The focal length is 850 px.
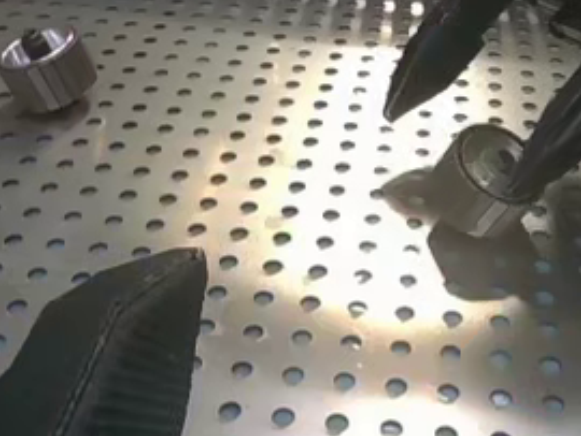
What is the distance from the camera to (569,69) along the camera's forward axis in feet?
1.201

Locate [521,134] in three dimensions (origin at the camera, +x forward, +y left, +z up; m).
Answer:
(0.329, -0.092, 0.033)

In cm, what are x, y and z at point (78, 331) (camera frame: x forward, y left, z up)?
(8.0, 1.9, -1.1)

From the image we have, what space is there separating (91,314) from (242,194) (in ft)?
0.733

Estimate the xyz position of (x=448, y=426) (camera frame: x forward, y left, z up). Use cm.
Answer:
(22.3, -4.2, -5.6)

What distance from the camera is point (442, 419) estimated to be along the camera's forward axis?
8.81 inches

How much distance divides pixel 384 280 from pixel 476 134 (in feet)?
0.214

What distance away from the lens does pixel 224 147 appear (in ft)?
1.080

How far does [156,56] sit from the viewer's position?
0.386 meters

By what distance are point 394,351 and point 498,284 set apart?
43 millimetres

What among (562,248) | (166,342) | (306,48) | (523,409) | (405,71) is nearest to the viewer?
(166,342)

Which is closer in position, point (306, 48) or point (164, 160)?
point (164, 160)

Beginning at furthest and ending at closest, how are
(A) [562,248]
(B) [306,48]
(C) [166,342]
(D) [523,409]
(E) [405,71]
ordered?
(B) [306,48], (E) [405,71], (A) [562,248], (D) [523,409], (C) [166,342]

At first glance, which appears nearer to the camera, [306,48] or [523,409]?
[523,409]

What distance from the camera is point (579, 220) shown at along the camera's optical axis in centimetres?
28.6

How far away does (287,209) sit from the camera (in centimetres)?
29.9

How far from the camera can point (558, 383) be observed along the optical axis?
0.758ft

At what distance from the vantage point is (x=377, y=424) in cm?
22.4

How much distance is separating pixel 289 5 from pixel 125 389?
369mm

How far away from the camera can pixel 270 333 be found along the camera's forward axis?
0.251 metres

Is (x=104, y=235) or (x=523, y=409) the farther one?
(x=104, y=235)

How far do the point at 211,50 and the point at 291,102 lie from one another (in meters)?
0.057

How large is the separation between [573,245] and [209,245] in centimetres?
12.2
